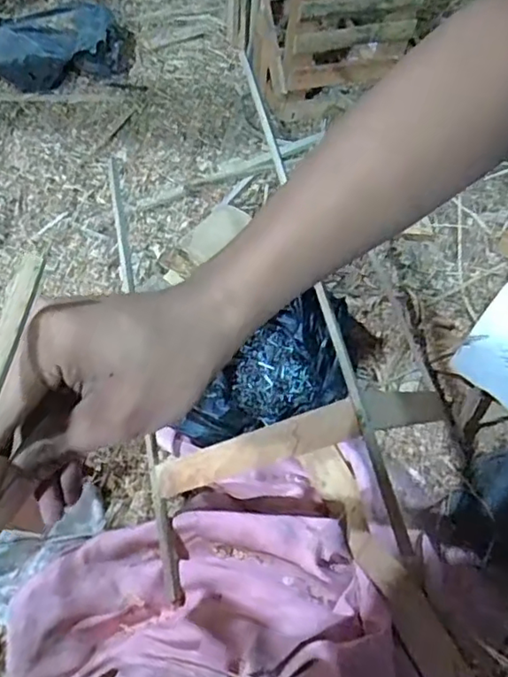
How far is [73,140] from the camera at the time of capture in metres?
0.834

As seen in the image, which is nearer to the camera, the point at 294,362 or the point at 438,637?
the point at 438,637

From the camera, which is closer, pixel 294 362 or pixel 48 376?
pixel 48 376

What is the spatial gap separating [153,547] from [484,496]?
29.7 cm

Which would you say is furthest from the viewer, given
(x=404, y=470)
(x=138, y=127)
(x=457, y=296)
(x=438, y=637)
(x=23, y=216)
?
(x=138, y=127)

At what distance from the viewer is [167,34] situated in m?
0.989

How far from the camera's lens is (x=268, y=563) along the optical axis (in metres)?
0.535

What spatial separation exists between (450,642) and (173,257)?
420 millimetres

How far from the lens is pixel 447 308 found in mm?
683

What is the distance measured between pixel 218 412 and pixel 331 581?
172mm

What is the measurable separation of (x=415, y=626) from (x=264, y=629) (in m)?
0.129

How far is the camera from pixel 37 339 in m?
0.250

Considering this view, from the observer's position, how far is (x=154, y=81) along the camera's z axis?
0.902m

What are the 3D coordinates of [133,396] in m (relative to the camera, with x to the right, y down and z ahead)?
(-0.054, 0.025, 0.267)

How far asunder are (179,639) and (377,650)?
0.150 metres

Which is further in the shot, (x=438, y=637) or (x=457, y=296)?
(x=457, y=296)

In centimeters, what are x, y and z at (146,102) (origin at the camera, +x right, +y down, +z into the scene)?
(-16.6, -36.6, 87.3)

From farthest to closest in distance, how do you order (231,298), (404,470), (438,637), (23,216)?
(23,216) → (404,470) → (438,637) → (231,298)

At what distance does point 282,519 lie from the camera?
1.740 feet

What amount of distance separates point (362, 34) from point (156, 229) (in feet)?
1.302

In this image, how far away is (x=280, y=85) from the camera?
2.791ft

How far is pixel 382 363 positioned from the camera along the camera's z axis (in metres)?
0.643

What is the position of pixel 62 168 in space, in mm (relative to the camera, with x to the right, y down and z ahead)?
(-264, -235, 790)
